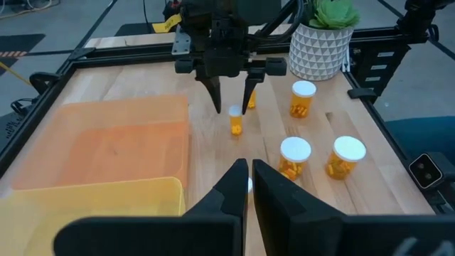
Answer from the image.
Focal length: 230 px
The gap from the gripper tips to the small bottle at (348, 153) is around 11.0 inches.
The gap from the gripper tips to the white cap at (296, 148) is around 10.0 inches.
